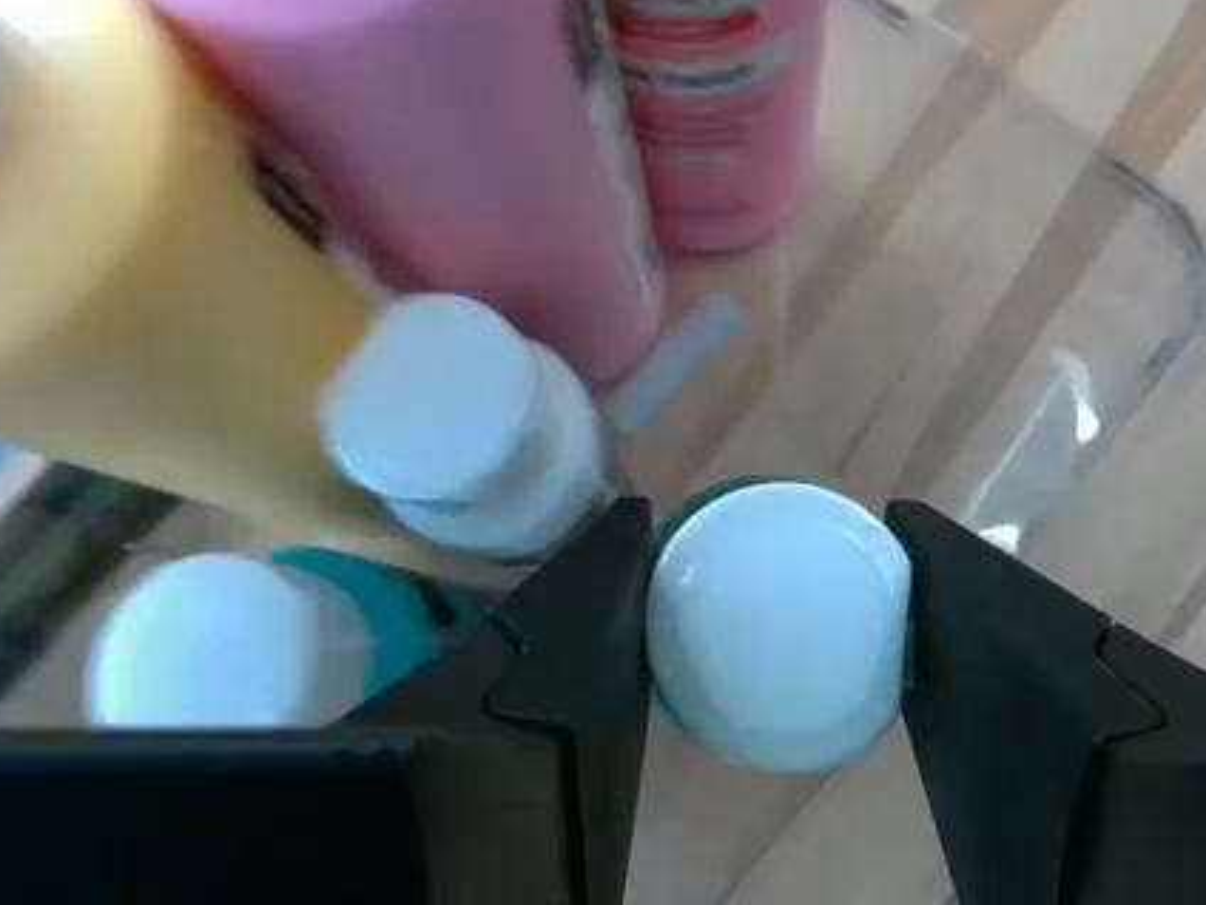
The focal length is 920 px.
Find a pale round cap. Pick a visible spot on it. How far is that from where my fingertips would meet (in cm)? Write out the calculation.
Where the fingertips would meet: at (774, 562), depth ~ 11.0 cm
Pale round cap: at (780, 581), depth ~ 9.0 cm
Ahead = object depth - fingertip depth = 9.0 - 11.0 = -2.0 cm
Right of the fingertips ~ -0.1 cm
Down from the fingertips ~ -0.1 cm
Distance = sqrt(ahead**2 + right**2 + down**2) = sqrt((-2.0)**2 + (-0.1)**2 + (-0.1)**2) = 2.0 cm
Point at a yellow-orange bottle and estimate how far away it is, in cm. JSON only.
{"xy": [46, 283], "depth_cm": 8.6}
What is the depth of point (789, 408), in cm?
22.1
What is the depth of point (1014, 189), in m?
0.232
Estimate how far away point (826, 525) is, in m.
0.091
